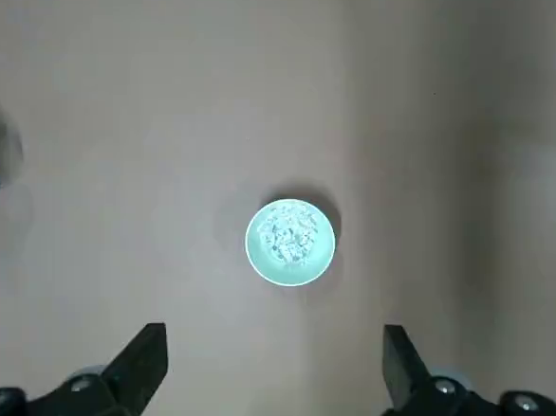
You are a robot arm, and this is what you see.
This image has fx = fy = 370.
Distance, please: fingertips to the little green bowl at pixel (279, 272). Answer in cm.
43.8 centimeters
